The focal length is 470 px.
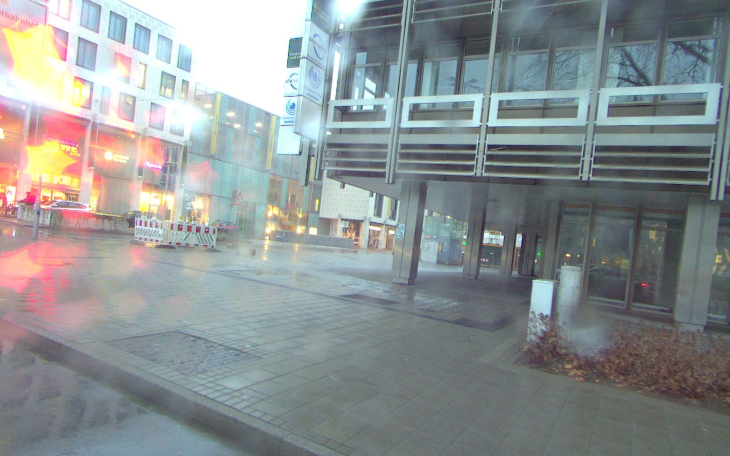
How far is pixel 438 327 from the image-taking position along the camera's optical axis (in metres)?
8.05

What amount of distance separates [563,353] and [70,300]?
291 inches

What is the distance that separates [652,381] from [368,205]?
70312 millimetres

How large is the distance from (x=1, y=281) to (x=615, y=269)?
15.2 meters

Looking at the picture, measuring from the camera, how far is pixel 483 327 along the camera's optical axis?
342 inches

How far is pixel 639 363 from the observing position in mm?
5999

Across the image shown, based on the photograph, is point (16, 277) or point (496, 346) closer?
point (496, 346)

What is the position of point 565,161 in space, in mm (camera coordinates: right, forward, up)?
(5127, 12088, 1627)

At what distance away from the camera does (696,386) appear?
5.49m

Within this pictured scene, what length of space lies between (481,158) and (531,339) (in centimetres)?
574

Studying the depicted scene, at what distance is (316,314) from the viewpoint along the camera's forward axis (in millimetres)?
8059

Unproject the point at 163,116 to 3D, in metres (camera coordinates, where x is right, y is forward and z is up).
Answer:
(-21.84, 51.82, 11.62)

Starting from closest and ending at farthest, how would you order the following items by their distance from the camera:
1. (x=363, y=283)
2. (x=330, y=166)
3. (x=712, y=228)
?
(x=712, y=228)
(x=363, y=283)
(x=330, y=166)

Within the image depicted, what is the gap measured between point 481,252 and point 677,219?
8.57 meters

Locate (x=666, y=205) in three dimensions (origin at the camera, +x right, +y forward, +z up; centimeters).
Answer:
(866, 1352, 61)

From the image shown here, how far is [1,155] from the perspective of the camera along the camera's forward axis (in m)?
42.4

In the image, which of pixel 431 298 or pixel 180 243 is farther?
pixel 180 243

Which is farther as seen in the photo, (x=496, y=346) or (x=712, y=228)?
(x=712, y=228)

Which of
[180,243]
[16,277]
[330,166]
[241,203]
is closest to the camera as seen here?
[16,277]

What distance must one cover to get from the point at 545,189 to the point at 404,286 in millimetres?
4812

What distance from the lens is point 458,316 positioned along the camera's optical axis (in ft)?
31.6

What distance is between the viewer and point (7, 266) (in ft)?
33.2

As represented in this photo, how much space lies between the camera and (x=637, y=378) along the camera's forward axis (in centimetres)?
589
